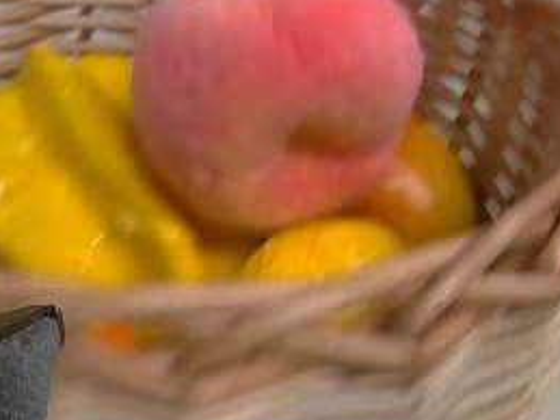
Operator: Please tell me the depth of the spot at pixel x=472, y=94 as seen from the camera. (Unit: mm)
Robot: 242mm.
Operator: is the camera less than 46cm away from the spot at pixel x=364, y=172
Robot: Yep.
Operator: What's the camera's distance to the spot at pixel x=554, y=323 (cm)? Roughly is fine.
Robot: 15cm.
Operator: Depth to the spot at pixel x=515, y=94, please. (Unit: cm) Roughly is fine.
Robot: 22cm.
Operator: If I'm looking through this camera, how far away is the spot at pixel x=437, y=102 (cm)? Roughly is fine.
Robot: 26cm.
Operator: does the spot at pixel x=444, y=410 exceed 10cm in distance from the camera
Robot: Yep.
